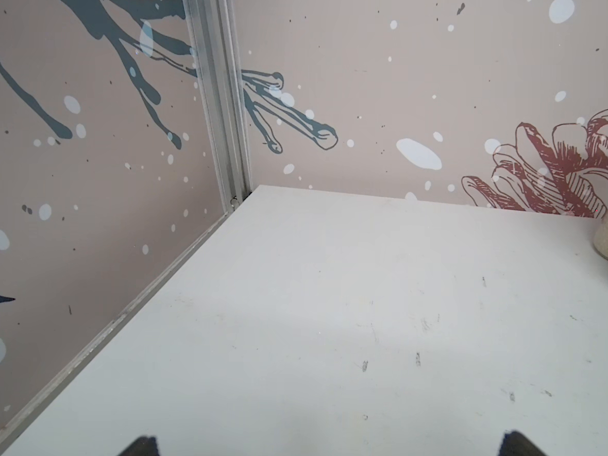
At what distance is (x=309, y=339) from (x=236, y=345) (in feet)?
0.19

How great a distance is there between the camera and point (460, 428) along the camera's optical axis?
0.660 ft

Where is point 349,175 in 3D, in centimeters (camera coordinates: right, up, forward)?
(6.8, 6.9, 50.7)

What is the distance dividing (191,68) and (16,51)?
0.20m

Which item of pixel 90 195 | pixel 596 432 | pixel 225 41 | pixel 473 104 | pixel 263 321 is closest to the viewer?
pixel 596 432

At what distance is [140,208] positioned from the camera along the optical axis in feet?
1.32

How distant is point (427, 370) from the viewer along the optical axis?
0.783ft

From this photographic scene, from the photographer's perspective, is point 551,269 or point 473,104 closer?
point 551,269

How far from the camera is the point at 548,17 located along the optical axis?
0.37m

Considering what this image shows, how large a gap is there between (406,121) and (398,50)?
0.08 m

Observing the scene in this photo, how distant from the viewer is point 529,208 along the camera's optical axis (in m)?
0.45

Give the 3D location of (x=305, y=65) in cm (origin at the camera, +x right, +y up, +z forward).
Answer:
(0.4, 19.7, 46.8)

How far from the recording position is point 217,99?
1.582 ft

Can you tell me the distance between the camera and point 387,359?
9.77 inches

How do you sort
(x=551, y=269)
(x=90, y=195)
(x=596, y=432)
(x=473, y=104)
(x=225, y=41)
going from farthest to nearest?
(x=225, y=41), (x=473, y=104), (x=90, y=195), (x=551, y=269), (x=596, y=432)

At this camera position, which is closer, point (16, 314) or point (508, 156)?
point (16, 314)

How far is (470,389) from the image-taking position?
22.3 centimetres

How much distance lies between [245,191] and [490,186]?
0.35 m

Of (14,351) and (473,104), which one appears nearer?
(14,351)

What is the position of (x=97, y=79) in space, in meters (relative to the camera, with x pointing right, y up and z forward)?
(-0.189, 0.128, 0.343)

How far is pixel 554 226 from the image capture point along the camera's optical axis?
385 millimetres

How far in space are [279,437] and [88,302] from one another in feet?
0.81

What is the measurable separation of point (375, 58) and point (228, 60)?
190 millimetres
